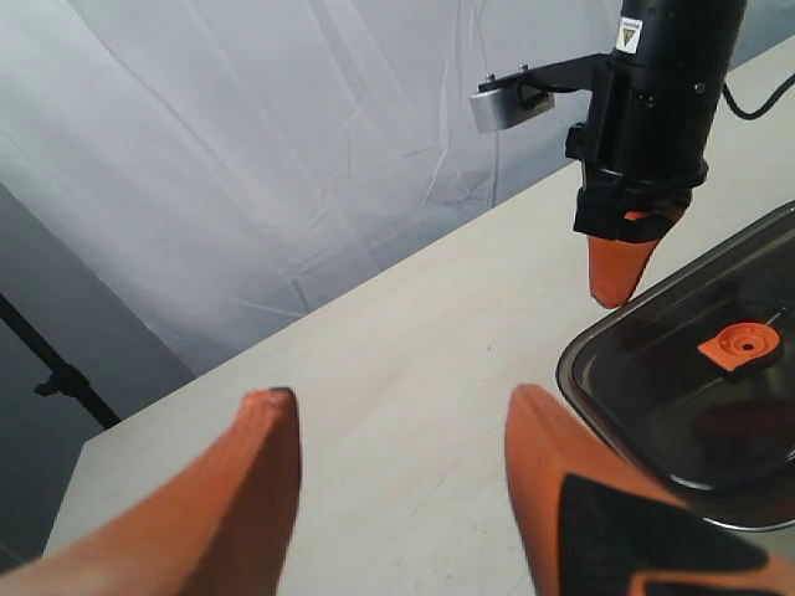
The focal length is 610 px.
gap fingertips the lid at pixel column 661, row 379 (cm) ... 31.0
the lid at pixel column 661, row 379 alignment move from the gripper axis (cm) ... 16.2 right; 12.6 down
